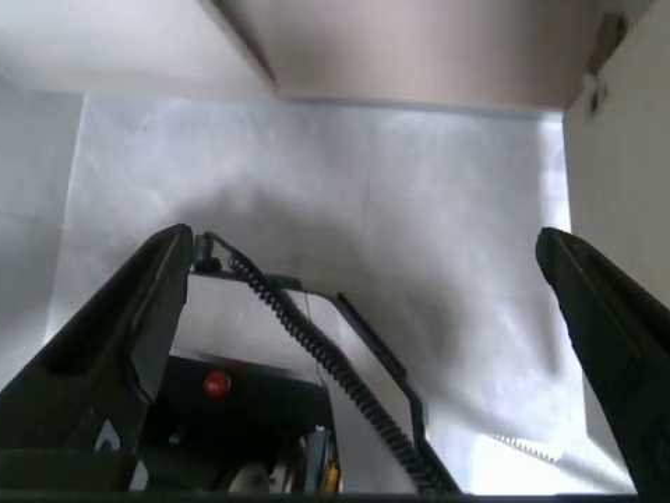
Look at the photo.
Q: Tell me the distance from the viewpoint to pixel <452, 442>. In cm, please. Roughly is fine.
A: roughly 70 centimetres
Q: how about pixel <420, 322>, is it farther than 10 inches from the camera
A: yes
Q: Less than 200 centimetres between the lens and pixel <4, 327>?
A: yes
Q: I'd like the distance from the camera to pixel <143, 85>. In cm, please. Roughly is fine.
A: roughly 64 centimetres
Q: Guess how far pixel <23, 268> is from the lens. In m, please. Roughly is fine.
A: roughly 0.78 metres
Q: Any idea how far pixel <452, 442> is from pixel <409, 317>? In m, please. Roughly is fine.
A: roughly 0.20 metres
